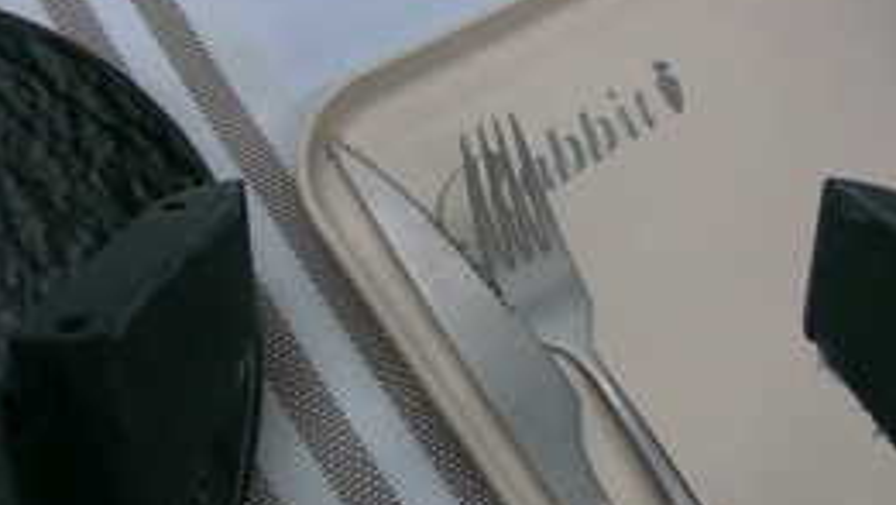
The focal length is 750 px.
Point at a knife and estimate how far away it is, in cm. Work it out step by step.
Position in the image: (520, 383)
Edges: (471, 371), (525, 335)
Apparent size = √((525 - 471)² + (371 - 335)²) = 65 px
Physical size ≈ 1.7 cm
Distance = focal length · physical size / apparent size = 750 · 1.7 / 65 = 19.6 cm
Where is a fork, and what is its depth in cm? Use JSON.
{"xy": [537, 276], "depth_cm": 20.8}
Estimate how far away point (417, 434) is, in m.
0.19
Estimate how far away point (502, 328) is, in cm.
19.7
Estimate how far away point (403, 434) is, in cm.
18.5
